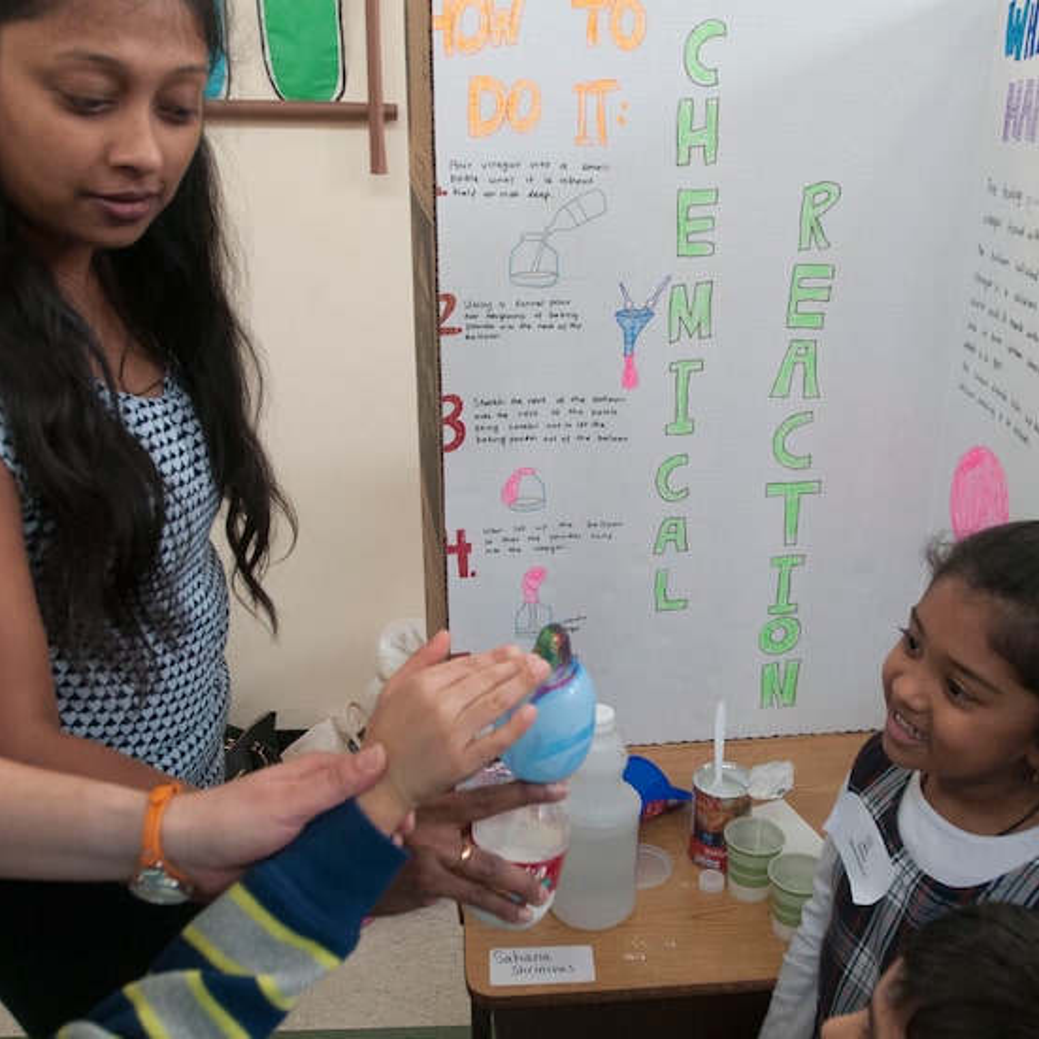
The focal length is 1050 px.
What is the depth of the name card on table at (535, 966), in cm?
112.5
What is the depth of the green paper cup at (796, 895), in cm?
118.1
